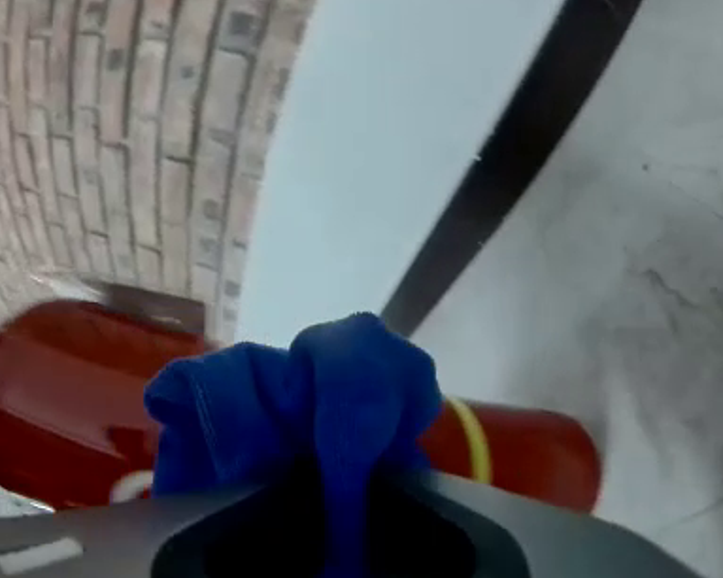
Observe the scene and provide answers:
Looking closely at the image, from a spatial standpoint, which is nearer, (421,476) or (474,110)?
(421,476)

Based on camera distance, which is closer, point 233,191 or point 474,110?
point 474,110

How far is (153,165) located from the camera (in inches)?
14.56

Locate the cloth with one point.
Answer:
(316, 399)

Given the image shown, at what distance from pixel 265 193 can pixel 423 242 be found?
0.243 m

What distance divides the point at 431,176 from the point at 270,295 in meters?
0.339

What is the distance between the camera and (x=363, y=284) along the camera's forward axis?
0.477 metres

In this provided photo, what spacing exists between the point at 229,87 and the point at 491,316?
0.454 meters

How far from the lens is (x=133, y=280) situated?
500mm

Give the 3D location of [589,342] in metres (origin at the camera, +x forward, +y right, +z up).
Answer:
(0.219, 0.208, -0.043)

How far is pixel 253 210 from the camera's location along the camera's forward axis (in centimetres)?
42.9

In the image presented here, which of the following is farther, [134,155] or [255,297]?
[255,297]

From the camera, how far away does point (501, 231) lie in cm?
38.3

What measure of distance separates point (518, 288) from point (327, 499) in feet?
1.078

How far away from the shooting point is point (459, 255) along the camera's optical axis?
426mm

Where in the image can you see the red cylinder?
(61, 407)

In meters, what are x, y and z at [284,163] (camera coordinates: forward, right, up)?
(0.374, -0.104, 0.173)

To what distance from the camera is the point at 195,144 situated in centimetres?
35.9

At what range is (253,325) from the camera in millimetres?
570
